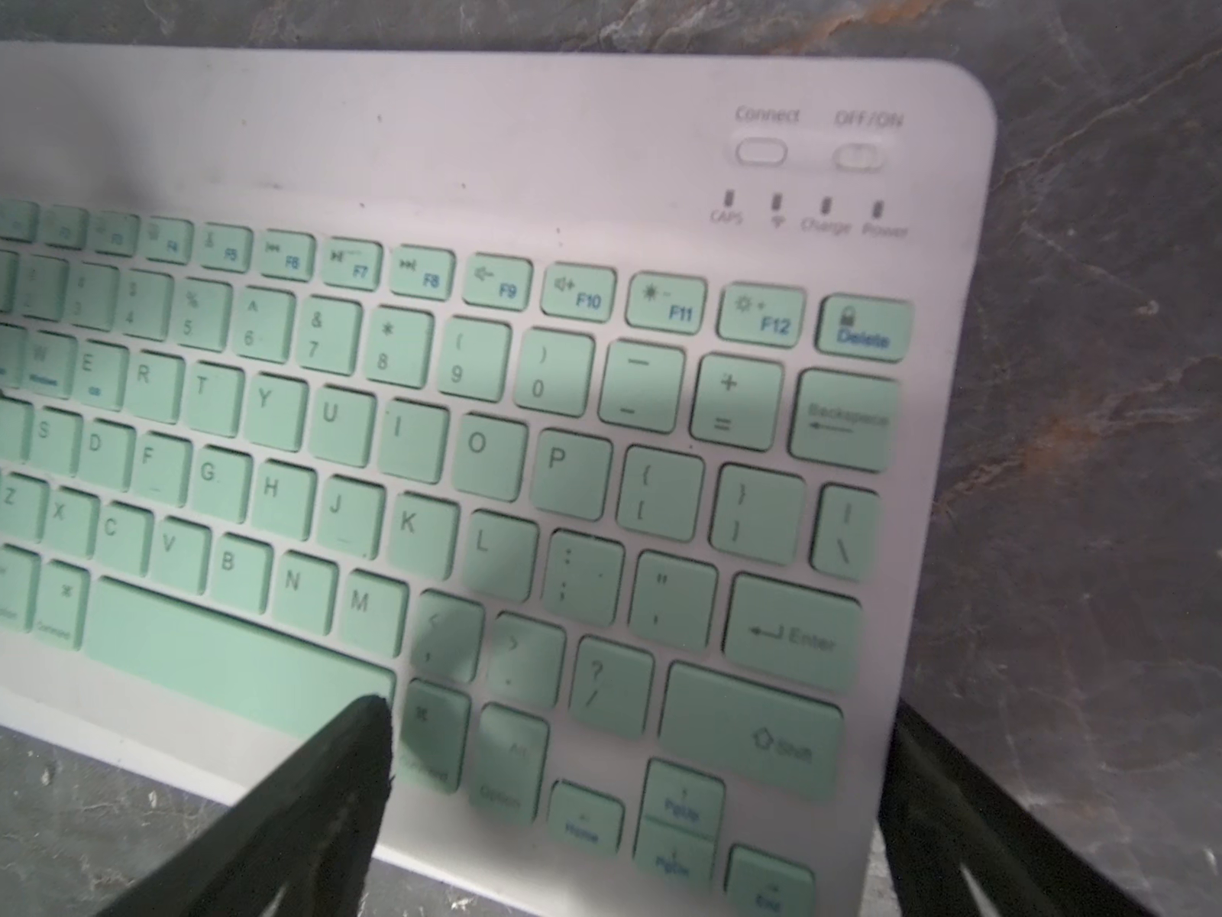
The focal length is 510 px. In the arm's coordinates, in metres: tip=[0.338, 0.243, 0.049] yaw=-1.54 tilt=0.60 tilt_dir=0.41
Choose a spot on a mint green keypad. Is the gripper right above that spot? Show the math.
Mint green keypad: at (556, 358)
Spot straight below the gripper: (632, 733)
Gap right in the image ≈ -0.015 m
Gap up in the image ≈ 0.066 m
Image right, in the arm's axes = (cos(yaw), sin(yaw)) = (cos(-1.54), sin(-1.54)) = (0.031, -1.000)
Image up, in the arm's axes = (-sin(yaw), cos(yaw)) = (1.000, 0.031)
Move = gap right × image right + gap up × image up = -0.015 × (0.031, -1.000) + 0.066 × (1.000, 0.031) = (0.066, 0.017) m
Goal = tip + move = (0.338, 0.243) + (0.066, 0.017) = (0.404, 0.260) m
Distance to move = √(0.066² + 0.017²) = 0.068 m
Lined up (within 0.02 m)? 0.068 ≥ 0.02, so no
